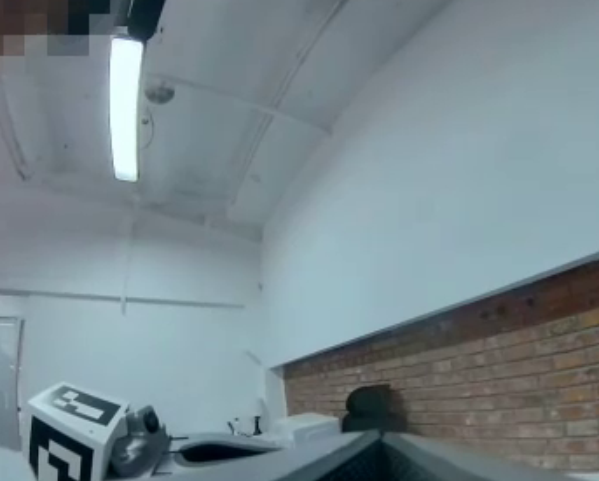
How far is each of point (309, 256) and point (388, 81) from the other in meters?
1.227

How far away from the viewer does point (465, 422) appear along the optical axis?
28.00 inches

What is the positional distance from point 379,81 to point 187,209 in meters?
2.131

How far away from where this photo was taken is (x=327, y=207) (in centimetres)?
180.5

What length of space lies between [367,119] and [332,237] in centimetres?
75.1

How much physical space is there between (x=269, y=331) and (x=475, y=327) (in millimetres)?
1957

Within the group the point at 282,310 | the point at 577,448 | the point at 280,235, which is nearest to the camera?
the point at 577,448

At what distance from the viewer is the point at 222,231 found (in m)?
3.017

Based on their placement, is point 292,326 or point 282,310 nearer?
point 292,326

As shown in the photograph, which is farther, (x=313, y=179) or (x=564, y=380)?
(x=313, y=179)

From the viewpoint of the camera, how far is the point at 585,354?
411 millimetres

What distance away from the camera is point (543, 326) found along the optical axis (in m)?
0.561

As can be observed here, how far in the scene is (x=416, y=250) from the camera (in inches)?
39.69

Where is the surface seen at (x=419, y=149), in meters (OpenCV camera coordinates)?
(0.510, -0.434, 1.116)

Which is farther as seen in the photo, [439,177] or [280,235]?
[280,235]

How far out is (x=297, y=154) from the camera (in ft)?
7.440

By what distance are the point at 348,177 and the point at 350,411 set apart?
135.8 cm

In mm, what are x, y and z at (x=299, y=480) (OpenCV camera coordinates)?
(-6, 71, 62)

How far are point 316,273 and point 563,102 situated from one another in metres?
1.561

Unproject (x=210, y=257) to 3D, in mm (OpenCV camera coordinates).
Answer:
(-906, 157, 2829)

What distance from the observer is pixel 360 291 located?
1300 millimetres

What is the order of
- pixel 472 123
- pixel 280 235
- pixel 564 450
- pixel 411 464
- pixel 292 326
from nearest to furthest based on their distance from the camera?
pixel 411 464
pixel 564 450
pixel 472 123
pixel 292 326
pixel 280 235

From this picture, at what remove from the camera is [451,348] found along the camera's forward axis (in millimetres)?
872
